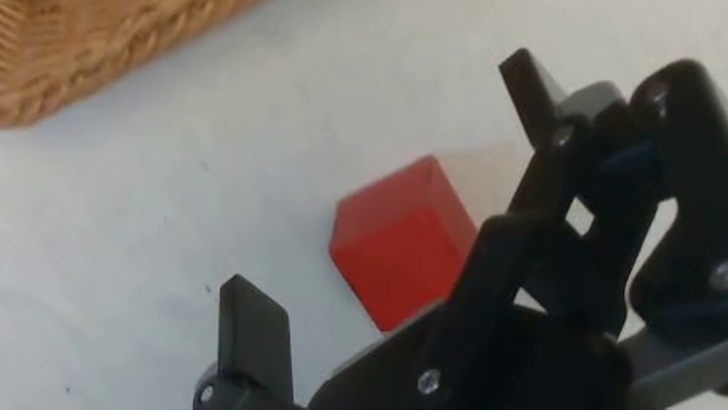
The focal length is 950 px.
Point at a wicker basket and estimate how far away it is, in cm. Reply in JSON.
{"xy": [8, 47], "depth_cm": 39.4}
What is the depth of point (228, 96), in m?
0.43
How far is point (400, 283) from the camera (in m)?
0.41
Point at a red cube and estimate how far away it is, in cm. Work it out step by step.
Location: (402, 239)
Endpoints: (345, 277), (463, 209)
Size in pixels = √((463 − 345)² + (277 − 209)²) = 136 px
True size ≈ 6.2 cm
Distance from the camera = focal length × true size / size in pixels = 950 × 6.2 / 136 = 43.3 cm
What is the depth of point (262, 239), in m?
0.46
